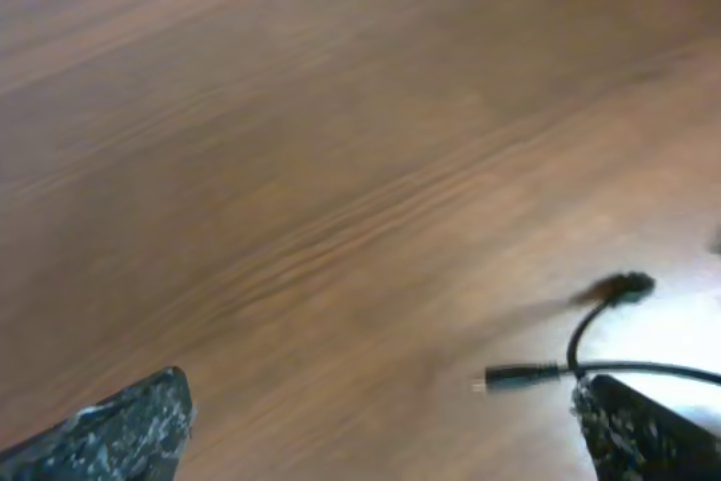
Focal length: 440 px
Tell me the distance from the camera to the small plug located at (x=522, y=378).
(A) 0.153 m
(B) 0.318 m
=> (B)
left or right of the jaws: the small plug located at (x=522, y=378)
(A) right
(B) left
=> (A)
